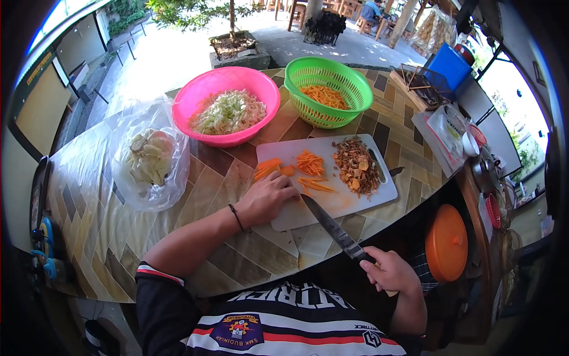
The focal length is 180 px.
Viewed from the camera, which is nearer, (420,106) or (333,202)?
(333,202)

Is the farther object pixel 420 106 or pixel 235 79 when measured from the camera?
pixel 420 106

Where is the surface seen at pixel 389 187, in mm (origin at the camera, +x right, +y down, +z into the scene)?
(276, 38, 414)

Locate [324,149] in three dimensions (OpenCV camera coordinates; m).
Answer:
(0.102, -0.056, 0.434)

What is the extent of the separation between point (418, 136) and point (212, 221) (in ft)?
2.380

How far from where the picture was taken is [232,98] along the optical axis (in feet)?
1.302

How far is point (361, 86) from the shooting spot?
0.426 m

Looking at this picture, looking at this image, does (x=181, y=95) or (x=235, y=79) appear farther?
(x=235, y=79)

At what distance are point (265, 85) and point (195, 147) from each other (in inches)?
9.06

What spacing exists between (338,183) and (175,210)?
36.1 centimetres

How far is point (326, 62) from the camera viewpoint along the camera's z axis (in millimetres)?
420

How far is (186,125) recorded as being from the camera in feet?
1.197

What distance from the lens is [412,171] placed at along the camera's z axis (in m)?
0.465

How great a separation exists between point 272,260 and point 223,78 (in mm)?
465

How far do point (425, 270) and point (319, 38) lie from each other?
11.017ft

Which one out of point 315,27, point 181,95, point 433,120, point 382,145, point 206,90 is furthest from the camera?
point 315,27

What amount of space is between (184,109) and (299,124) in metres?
0.300

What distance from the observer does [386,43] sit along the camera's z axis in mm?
3554

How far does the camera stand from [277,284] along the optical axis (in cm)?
32.5

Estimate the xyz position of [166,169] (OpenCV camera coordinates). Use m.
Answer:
(-0.243, -0.007, 0.327)

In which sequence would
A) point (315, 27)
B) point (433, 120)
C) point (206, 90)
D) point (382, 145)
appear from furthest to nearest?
point (315, 27) → point (433, 120) → point (382, 145) → point (206, 90)

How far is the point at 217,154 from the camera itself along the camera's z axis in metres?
0.402

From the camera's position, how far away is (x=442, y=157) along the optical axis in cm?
49.3
